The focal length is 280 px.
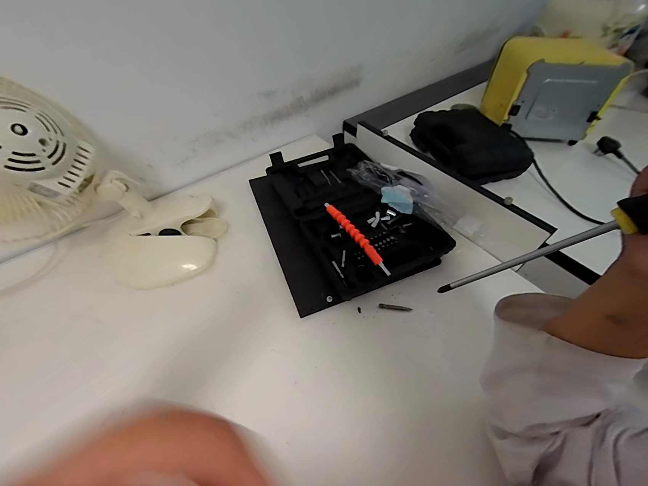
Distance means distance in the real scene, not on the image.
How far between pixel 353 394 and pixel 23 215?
48.0cm

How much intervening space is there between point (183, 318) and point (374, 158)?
1.530 ft

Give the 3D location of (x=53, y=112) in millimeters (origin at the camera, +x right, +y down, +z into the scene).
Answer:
(-357, -172, 366)

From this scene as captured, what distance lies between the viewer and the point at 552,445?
0.240 meters

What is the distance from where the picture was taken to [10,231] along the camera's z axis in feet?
1.133

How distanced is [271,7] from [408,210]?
572 mm

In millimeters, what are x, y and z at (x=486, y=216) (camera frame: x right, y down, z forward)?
(257, -41, 439)

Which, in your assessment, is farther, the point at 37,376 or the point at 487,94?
the point at 487,94

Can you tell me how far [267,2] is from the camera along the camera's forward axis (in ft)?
2.037

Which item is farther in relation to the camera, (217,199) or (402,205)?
(217,199)

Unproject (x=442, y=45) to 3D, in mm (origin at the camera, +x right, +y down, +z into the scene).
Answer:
(351, -586, 820)

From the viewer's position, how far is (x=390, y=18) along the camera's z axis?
0.700m

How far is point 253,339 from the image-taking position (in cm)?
39.4

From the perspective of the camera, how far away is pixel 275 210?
52.1 cm

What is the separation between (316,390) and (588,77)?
801mm

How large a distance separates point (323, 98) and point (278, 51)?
14.9 centimetres

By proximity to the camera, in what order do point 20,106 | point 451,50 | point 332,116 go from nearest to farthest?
point 20,106
point 332,116
point 451,50

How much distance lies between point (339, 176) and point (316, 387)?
0.394 meters

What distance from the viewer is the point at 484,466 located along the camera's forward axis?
1.040ft

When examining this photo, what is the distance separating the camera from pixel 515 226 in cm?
41.1

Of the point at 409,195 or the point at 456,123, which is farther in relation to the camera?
the point at 456,123

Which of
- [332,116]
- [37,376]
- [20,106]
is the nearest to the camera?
[20,106]

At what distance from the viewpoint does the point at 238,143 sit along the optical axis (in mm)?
616
